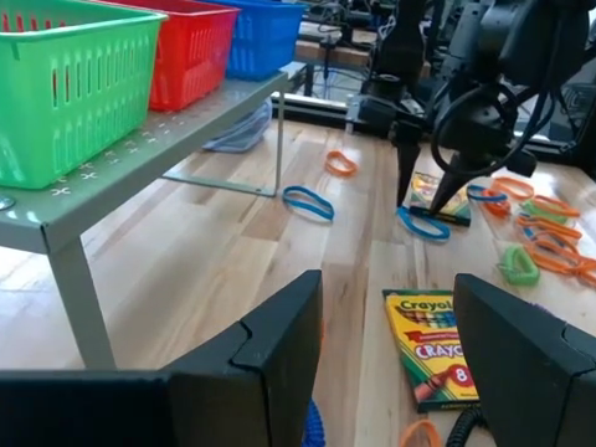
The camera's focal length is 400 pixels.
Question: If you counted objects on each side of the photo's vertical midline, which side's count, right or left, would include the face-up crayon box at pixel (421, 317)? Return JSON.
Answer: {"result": "right"}

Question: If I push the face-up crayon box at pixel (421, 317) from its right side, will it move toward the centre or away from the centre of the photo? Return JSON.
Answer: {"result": "toward the centre"}

